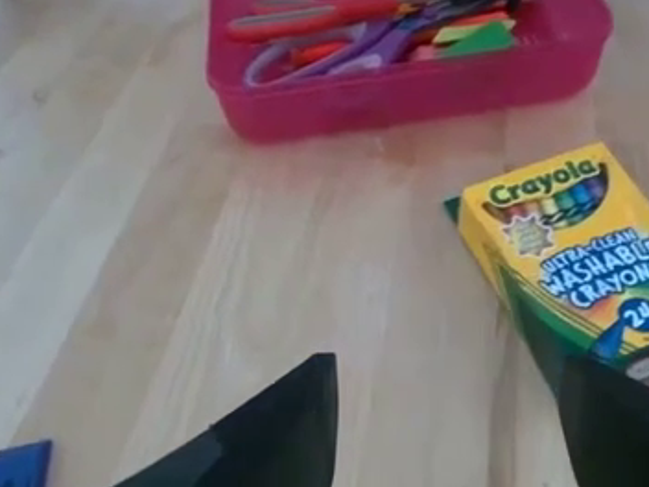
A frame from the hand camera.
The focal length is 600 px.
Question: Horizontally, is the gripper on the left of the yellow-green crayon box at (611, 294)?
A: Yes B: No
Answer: A

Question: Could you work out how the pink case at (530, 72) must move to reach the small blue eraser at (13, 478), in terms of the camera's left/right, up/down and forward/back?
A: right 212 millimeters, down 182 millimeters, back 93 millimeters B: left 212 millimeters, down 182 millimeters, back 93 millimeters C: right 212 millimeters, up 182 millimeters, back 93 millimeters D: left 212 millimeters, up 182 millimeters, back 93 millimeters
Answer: B

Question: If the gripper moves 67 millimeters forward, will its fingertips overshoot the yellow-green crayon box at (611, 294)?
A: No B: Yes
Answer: A

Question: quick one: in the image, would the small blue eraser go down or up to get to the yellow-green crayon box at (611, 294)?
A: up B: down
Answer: A

